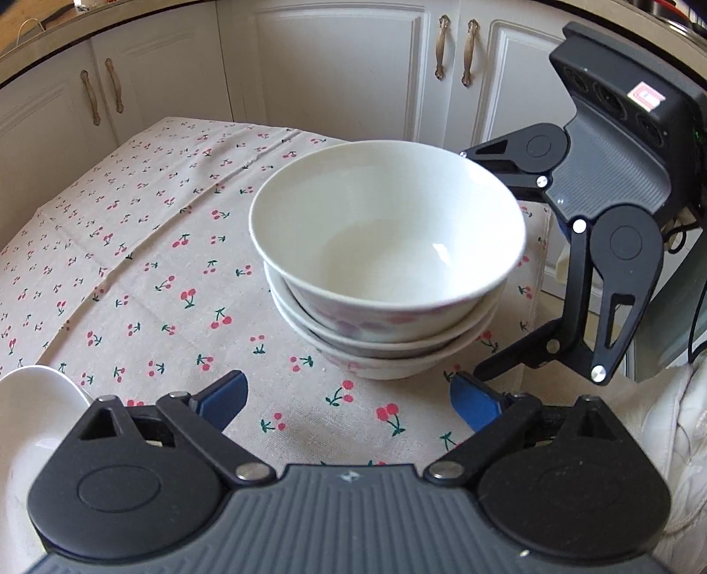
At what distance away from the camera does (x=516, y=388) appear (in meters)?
0.168

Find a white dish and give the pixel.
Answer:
[31,424]

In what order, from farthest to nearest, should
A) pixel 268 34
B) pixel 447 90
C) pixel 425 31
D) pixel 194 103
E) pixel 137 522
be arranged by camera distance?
pixel 194 103, pixel 268 34, pixel 447 90, pixel 425 31, pixel 137 522

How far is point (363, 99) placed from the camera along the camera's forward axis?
0.658m

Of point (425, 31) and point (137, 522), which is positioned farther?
point (425, 31)

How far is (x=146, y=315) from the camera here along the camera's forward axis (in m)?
0.200

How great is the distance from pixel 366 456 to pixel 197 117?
3.057 feet

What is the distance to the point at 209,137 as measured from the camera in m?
0.366

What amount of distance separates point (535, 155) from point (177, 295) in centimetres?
25.5

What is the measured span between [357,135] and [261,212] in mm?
713

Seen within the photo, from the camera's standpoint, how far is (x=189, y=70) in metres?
0.628

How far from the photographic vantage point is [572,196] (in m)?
0.141

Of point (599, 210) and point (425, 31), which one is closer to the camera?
point (599, 210)

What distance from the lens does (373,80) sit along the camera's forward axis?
60.9 centimetres

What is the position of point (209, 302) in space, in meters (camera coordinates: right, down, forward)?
(-0.095, 0.003, 0.207)

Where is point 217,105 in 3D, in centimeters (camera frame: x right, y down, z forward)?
(-38.4, -55.7, 78.1)

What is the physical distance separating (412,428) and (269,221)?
0.397 feet

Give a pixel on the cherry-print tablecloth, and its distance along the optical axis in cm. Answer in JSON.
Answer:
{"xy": [155, 247], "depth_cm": 24.1}

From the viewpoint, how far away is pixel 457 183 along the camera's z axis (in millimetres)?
150
